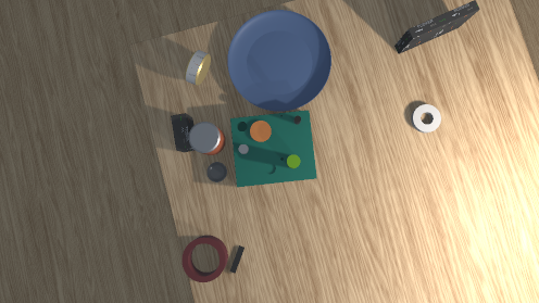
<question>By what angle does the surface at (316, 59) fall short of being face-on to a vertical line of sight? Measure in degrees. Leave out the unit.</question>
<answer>14</answer>
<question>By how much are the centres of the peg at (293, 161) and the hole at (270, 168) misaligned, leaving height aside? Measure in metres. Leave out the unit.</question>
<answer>0.058</answer>
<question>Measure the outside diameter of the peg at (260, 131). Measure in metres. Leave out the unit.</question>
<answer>0.052</answer>
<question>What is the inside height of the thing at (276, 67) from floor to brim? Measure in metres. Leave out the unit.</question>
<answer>0.025</answer>
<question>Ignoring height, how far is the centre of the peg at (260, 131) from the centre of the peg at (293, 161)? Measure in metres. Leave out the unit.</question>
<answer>0.109</answer>
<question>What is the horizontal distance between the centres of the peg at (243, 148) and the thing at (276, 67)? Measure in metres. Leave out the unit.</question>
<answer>0.246</answer>
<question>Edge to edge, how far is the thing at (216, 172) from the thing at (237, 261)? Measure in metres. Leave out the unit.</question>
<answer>0.165</answer>
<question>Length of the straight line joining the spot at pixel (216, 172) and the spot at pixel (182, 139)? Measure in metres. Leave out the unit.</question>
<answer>0.135</answer>
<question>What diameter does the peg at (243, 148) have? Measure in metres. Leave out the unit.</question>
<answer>0.023</answer>
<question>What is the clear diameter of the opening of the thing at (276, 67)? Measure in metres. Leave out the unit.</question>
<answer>0.263</answer>
